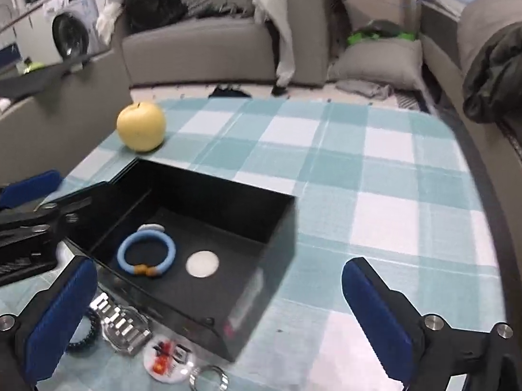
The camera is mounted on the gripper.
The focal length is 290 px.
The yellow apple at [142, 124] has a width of 7 centimeters.
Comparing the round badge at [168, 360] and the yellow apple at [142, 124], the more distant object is the yellow apple.
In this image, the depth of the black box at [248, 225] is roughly 26 centimeters.
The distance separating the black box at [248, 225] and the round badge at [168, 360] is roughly 14 centimeters.
